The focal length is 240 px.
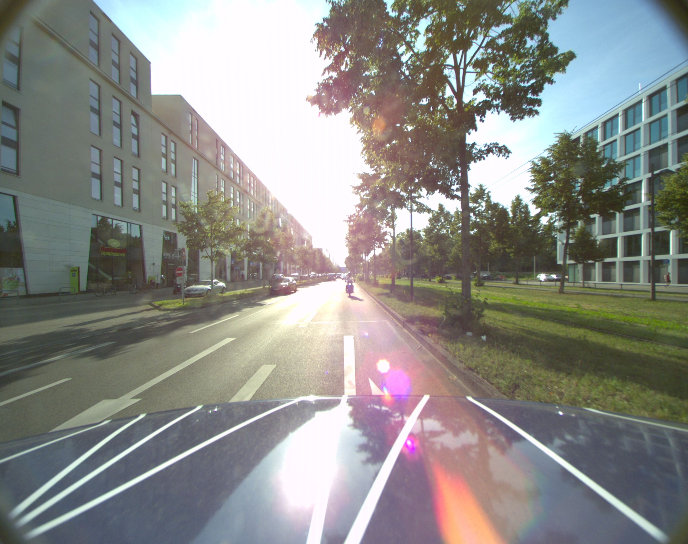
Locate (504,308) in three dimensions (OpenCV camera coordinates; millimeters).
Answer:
(6841, 1447, 10399)

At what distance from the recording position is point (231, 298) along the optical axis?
1643cm

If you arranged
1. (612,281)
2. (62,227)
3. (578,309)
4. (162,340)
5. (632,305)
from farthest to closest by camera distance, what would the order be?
1. (612,281)
2. (62,227)
3. (632,305)
4. (578,309)
5. (162,340)

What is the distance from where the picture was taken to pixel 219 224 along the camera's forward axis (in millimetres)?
15796

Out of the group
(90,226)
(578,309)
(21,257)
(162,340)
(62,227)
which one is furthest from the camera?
(90,226)

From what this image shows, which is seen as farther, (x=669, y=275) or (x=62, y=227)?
(x=669, y=275)

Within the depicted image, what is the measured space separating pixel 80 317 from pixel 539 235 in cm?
4495

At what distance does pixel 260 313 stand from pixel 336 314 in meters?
3.60

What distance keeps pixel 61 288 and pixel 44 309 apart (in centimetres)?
774

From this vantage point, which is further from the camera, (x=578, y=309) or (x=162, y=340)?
(x=578, y=309)

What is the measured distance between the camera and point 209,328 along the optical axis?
8060 millimetres

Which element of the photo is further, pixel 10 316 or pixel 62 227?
pixel 62 227

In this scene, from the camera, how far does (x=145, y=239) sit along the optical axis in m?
26.2

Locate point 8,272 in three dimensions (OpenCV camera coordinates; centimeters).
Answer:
(-2193, -11, 1574)

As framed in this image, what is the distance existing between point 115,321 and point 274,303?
276 inches

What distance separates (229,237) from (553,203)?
21.4 metres

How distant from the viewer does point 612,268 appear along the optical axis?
34371 mm

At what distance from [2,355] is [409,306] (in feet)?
39.6

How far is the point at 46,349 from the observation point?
6.14 meters

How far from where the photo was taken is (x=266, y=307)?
42.5 feet

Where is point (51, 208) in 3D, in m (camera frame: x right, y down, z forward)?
(-21.78, -4.90, 17.88)

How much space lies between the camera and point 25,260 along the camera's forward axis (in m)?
16.5

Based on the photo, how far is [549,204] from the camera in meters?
15.8
